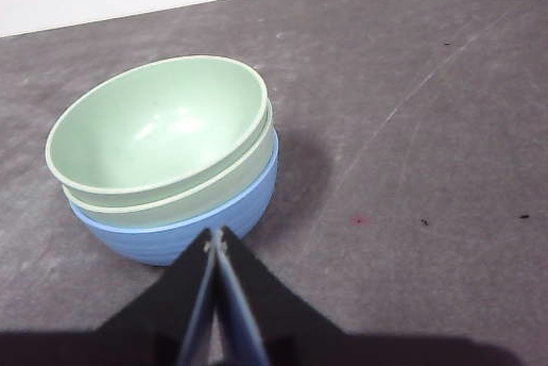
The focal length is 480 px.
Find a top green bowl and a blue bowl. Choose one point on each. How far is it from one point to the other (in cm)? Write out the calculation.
Top green bowl: at (171, 121), depth: about 36.8 cm
Blue bowl: at (157, 245), depth: about 25.8 cm
Offset across the image: about 7.3 cm
Depth offset = 36.8 - 25.8 = 11.0 cm
Distance = sqrt(offset across the image^2 + depth offset^2) = sqrt(7.3^2 + 11.0^2) = 13.2 cm
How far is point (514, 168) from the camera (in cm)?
30.5
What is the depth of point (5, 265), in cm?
34.0
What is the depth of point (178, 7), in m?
0.774
